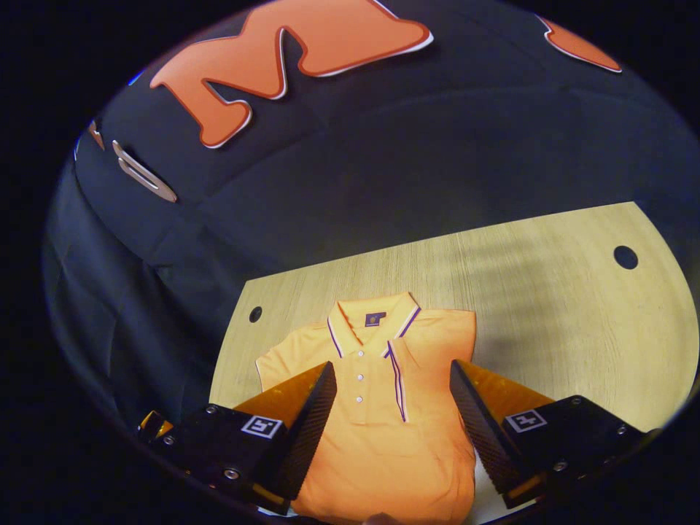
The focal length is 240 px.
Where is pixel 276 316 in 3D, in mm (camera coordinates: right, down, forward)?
(-173, 138, 512)

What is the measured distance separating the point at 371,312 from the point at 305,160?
0.970 feet

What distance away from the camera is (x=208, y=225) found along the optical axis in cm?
49.3

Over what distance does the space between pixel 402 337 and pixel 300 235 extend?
312mm

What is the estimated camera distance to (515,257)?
31.7 cm

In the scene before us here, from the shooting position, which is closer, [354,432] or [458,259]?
[354,432]

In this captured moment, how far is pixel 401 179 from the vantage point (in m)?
0.331

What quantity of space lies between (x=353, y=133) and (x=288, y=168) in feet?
0.399

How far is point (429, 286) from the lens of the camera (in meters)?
0.371

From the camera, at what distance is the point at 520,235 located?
33.7cm

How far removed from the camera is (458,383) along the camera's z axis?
11.0cm

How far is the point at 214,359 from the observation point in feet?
2.368

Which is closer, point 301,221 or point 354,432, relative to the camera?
point 354,432

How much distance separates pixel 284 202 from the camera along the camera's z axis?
0.405 metres

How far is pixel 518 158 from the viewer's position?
246mm

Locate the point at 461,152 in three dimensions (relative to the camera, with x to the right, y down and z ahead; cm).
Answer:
(15.0, -17.9, 26.6)

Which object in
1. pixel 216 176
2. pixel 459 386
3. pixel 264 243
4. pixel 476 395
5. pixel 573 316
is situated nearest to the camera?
pixel 476 395

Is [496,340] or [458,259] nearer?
[496,340]

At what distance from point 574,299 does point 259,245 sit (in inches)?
25.24

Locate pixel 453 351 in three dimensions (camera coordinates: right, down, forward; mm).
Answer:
(135, 136, 268)

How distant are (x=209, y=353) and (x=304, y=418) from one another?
85.7cm

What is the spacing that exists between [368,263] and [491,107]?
39.5cm

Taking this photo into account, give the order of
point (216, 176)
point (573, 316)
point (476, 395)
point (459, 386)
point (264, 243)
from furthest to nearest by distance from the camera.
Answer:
point (264, 243) > point (216, 176) > point (573, 316) > point (459, 386) > point (476, 395)
